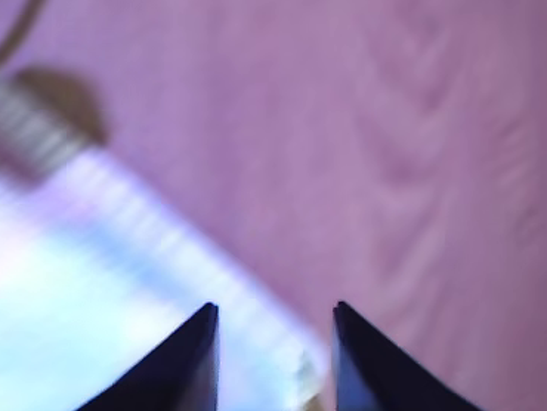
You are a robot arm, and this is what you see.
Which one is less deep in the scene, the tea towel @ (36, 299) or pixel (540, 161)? The closer one is the tea towel @ (36, 299).
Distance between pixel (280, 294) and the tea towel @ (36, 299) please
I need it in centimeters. Best guess: 6.6 centimeters.
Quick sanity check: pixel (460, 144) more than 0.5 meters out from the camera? No
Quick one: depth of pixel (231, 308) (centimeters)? About 18.7 centimeters.
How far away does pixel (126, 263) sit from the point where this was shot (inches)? Pixel (126, 263) sits about 7.0 inches away.
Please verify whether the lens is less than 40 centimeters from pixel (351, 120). Yes
